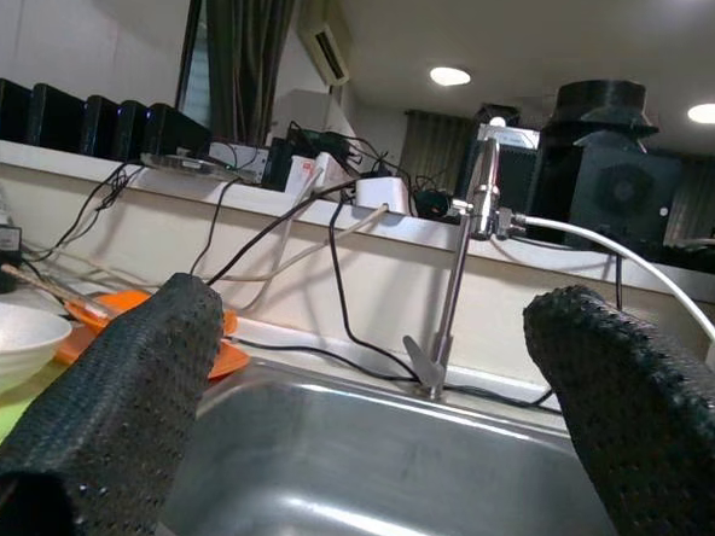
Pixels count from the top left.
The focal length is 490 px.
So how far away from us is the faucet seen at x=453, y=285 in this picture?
25.0 inches
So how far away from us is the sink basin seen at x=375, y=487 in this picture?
24.2 inches
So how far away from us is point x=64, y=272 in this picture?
30.9 inches
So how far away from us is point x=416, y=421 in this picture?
24.0 inches
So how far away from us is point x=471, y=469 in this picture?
23.5 inches
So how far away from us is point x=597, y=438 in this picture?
3.2 inches
